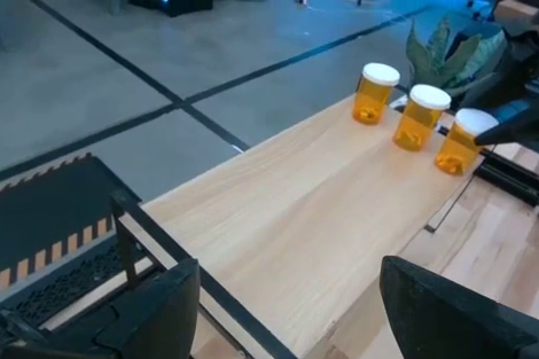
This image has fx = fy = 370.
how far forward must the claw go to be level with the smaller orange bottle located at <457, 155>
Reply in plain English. About 32.5 cm.
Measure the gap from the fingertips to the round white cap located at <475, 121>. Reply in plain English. It measures 38.7 cm.
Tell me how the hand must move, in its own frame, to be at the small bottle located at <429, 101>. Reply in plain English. Move the gripper 18.5 cm right, 2.8 cm up and 33.9 cm forward.
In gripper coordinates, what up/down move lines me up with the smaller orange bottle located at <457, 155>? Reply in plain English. The gripper's vertical error to the smaller orange bottle located at <457, 155>, expressed in its own frame, is 3.0 cm down.
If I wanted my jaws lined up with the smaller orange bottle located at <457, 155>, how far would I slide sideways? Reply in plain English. 22.0 cm right.
